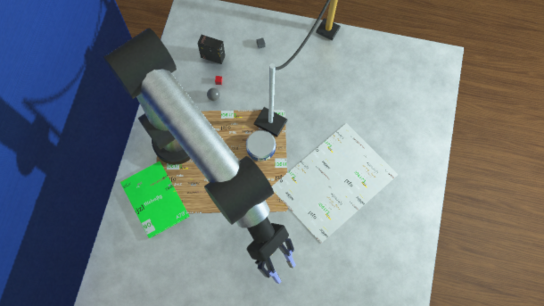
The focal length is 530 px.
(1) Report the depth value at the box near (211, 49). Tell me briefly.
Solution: Looks like 1.56 m.
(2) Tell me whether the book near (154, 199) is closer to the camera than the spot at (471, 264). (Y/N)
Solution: Y
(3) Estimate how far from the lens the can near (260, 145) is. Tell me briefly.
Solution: Somewhere near 1.50 m.
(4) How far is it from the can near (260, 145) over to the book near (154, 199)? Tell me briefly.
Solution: It comes to 0.33 m.
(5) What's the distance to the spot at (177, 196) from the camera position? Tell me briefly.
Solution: Roughly 1.48 m from the viewpoint.
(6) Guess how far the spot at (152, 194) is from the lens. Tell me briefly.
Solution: 1.48 m from the camera.
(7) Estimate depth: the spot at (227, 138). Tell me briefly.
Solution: Maybe 1.55 m.
